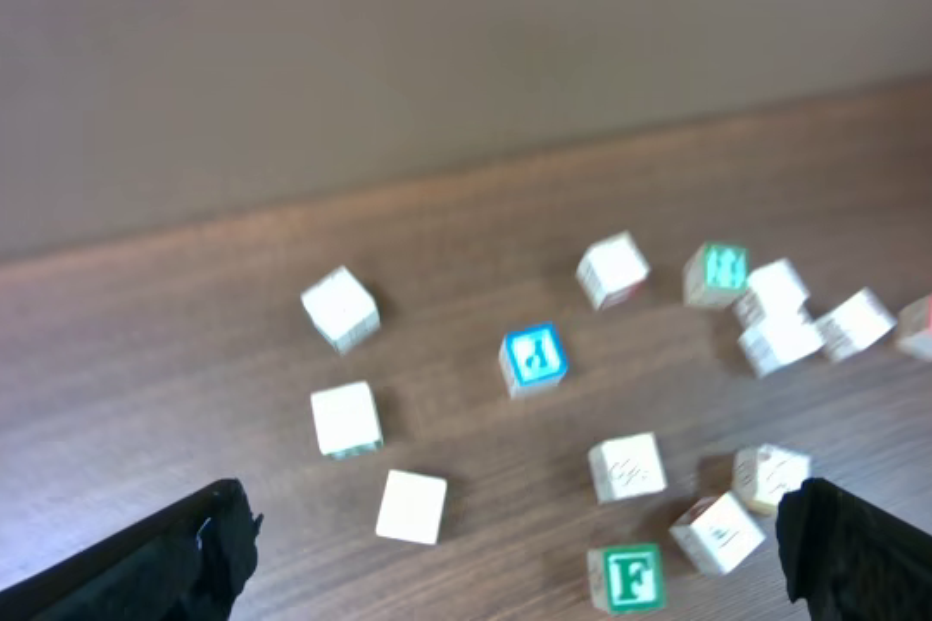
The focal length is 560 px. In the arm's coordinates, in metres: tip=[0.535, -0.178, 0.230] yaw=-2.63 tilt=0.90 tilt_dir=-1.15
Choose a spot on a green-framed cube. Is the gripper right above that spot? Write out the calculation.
Green-framed cube: at (625, 566)
Spot straight below the gripper: (469, 554)
Error right in the image ≈ 0.079 m
Error up in the image ≈ -0.005 m
Image right, in the arm's axes = (cos(yaw), sin(yaw)) = (cos(-2.63), sin(-2.63)) = (-0.872, -0.490)
Image up, in the arm's axes = (-sin(yaw), cos(yaw)) = (0.490, -0.872)
Move = error right × image right + error up × image up = 0.079 × (-0.872, -0.490) + (-0.005) × (0.490, -0.872) = (-0.071, -0.034) m
Goal = tip + move = (0.535, -0.178) + (-0.071, -0.034) = (0.464, -0.212) m
Length of the move = √((-0.071)² + (-0.034)²) = 0.079 m
Lined up (within 0.02 m)? 0.079 ≥ 0.02, so no
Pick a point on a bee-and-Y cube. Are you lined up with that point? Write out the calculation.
Bee-and-Y cube: at (625, 464)
Spot straight below the gripper: (469, 554)
Error right in the image ≈ 0.081 m
Error up in the image ≈ 0.045 m
Image right, in the arm's axes = (cos(yaw), sin(yaw)) = (cos(-2.63), sin(-2.63)) = (-0.872, -0.490)
Image up, in the arm's axes = (-sin(yaw), cos(yaw)) = (0.490, -0.872)
Move = error right × image right + error up × image up = 0.081 × (-0.872, -0.490) + 0.045 × (0.490, -0.872) = (-0.049, -0.079) m
Goal = tip + move = (0.535, -0.178) + (-0.049, -0.079) = (0.486, -0.257) m
Length of the move = √((-0.049)² + (-0.079)²) = 0.093 m
Lined up (within 0.02 m)? 0.093 ≥ 0.02, so no
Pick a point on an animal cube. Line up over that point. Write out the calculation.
Animal cube: at (615, 268)
Spot straight below the gripper: (469, 554)
Error right in the image ≈ 0.080 m
Error up in the image ≈ 0.165 m
Image right, in the arm's axes = (cos(yaw), sin(yaw)) = (cos(-2.63), sin(-2.63)) = (-0.872, -0.490)
Image up, in the arm's axes = (-sin(yaw), cos(yaw)) = (0.490, -0.872)
Move = error right × image right + error up × image up = 0.080 × (-0.872, -0.490) + 0.165 × (0.490, -0.872) = (0.011, -0.183) m
Goal = tip + move = (0.535, -0.178) + (0.011, -0.183) = (0.546, -0.361) m
Length of the move = √(0.011² + (-0.183)²) = 0.183 m
Lined up before the move (within 0.02 m)? 0.183 ≥ 0.02, so no
